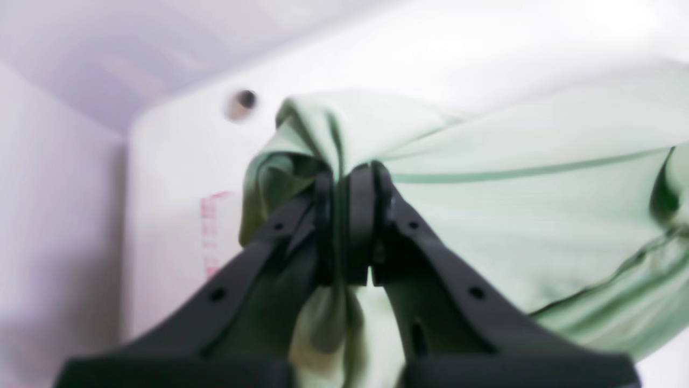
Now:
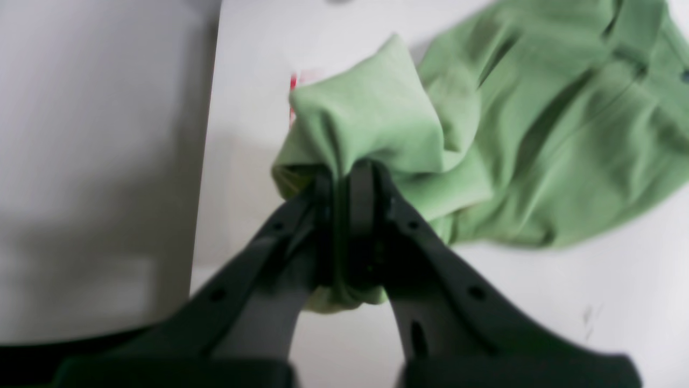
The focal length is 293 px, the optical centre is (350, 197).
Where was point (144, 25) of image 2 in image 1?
[75, 174]
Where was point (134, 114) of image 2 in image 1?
[65, 260]
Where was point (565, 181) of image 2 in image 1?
hidden
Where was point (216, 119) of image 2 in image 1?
[150, 251]
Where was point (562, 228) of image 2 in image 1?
hidden
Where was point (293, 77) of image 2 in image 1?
[221, 203]
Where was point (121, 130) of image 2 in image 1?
[51, 279]
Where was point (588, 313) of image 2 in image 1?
out of view
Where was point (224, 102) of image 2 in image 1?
[158, 233]
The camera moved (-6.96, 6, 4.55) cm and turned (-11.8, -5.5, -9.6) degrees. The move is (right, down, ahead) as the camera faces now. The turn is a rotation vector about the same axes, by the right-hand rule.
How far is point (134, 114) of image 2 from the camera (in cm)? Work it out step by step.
In image 1: (65, 260)
Lens distortion: small
Corrected for the turn = (65, 260) rotated by (11.8, 5.5, 9.6) degrees = (116, 155)
Shift in y = 155 - 114 = 41 px
Pixels from centre = 155 - 197 = -42 px
Depth = (focal length * move down - pixels from centre * move ahead) / shift = (293 * 6 - (-42) * 4.55) / 41 = (1758 - (-191.1)) / 41 = 1949.1 / 41 = 47.5 cm
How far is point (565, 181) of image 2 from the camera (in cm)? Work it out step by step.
In image 1: hidden, so can't triangulate
Depth: about 26.1 cm
